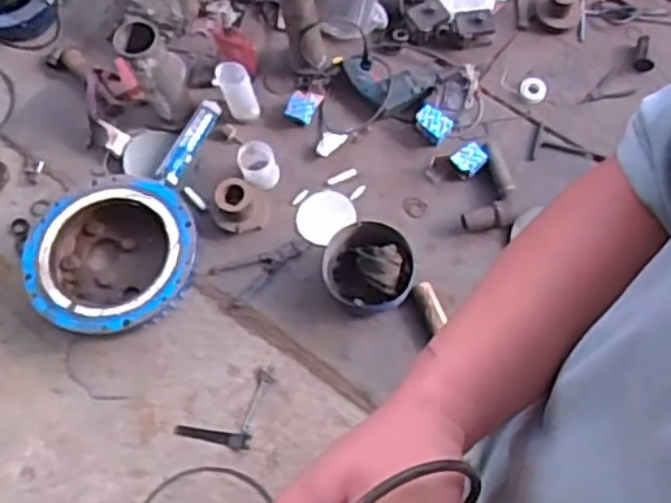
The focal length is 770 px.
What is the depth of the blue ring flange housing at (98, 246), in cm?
168.8
